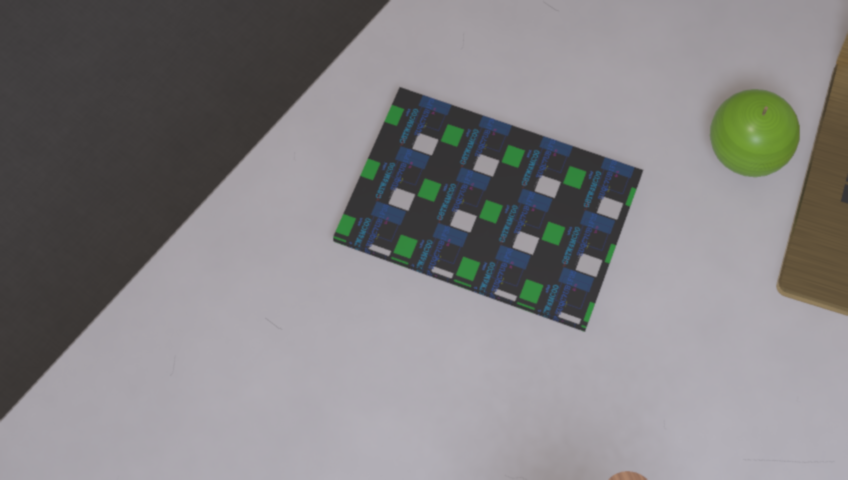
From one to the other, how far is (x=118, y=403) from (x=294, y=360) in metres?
0.138

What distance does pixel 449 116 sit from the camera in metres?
1.223

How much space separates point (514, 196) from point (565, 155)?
56 millimetres

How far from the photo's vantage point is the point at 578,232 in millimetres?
1182

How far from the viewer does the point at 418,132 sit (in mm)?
1217

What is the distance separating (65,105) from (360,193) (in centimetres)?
87.0

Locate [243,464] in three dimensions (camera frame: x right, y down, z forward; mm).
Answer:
(-136, 170, 1118)

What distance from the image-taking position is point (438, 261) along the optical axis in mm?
1172

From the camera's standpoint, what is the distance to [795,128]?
1.170 metres

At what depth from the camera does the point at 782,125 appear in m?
1.162

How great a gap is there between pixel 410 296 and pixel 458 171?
0.112m

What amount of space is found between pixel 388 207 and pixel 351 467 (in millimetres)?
213

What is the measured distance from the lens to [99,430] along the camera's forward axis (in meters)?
1.128

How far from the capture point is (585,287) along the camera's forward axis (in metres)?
1.164

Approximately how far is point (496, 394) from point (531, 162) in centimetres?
19.7

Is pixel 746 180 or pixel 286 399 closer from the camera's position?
pixel 286 399

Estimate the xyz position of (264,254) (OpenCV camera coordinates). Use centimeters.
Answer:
(-12.8, 1.2, 118.5)

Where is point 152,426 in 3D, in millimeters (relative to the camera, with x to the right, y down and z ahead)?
(-207, 142, 1129)

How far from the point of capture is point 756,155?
45.81 inches
